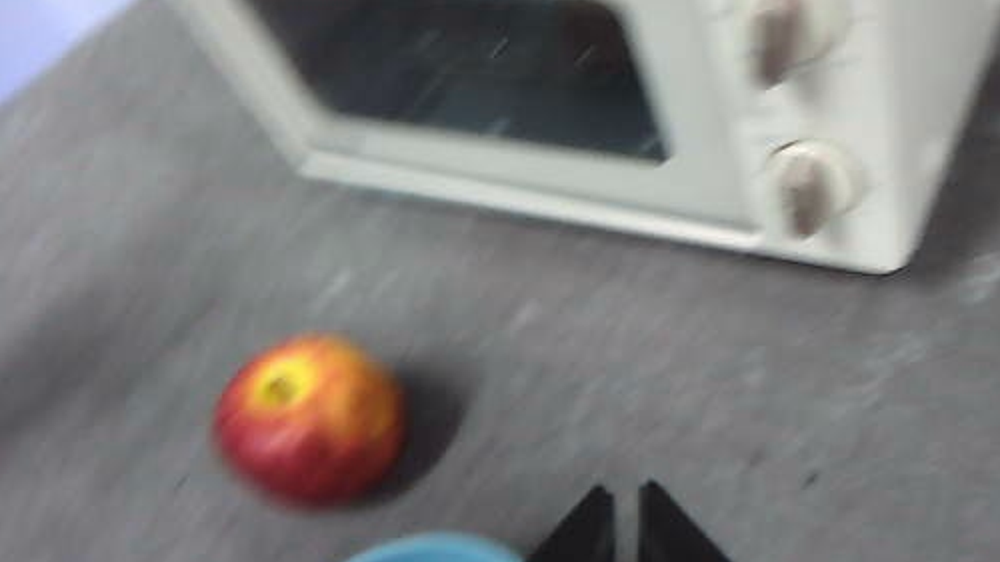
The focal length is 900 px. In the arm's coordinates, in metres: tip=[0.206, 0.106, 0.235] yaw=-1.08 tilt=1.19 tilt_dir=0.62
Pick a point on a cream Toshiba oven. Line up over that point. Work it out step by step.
Cream Toshiba oven: at (693, 29)
Spot straight below the gripper: below the image
Error right in the image: about 0.007 m
Error up in the image: about 0.232 m
Image right, in the arm's axes = (cos(yaw), sin(yaw)) = (cos(-1.08), sin(-1.08)) = (0.471, -0.882)
Image up, in the arm's axes = (-sin(yaw), cos(yaw)) = (0.882, 0.471)
Move = error right * image right + error up * image up = 0.007 * (0.471, -0.882) + 0.232 * (0.882, 0.471) = (0.208, 0.103) m
Target = tip + move = (0.206, 0.106) + (0.208, 0.103) = (0.414, 0.209) m
Length of the move = sqrt(0.208^2 + 0.103^2) = 0.232 m
Lined up before moving (within 0.02 m)? 0.232 >= 0.02, so no
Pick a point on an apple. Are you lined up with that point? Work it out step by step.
Apple: at (311, 419)
Spot straight below the gripper: below the image
Error right in the image: about -0.174 m
Error up in the image: about 0.158 m
Image right, in the arm's axes = (cos(yaw), sin(yaw)) = (cos(-1.08), sin(-1.08)) = (0.471, -0.882)
Image up, in the arm's axes = (-sin(yaw), cos(yaw)) = (0.882, 0.471)
Move = error right * image right + error up * image up = -0.174 * (0.471, -0.882) + 0.158 * (0.882, 0.471) = (0.057, 0.228) m
Target = tip + move = (0.206, 0.106) + (0.057, 0.228) = (0.263, 0.334) m
Length of the move = sqrt(0.057^2 + 0.228^2) = 0.235 m
Lined up (within 0.02 m)? 0.235 >= 0.02, so no
